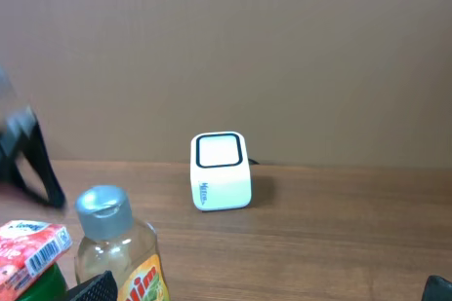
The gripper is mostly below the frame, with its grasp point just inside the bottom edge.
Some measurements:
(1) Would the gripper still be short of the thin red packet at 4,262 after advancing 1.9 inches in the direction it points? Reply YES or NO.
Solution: YES
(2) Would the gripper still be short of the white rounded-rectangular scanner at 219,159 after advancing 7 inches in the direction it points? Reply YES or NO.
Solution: YES
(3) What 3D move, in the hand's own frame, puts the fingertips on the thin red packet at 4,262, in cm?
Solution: left by 19.2, down by 8.1, forward by 10.7
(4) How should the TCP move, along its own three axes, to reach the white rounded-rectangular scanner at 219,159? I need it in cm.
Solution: left by 8.1, down by 11.4, forward by 39.2
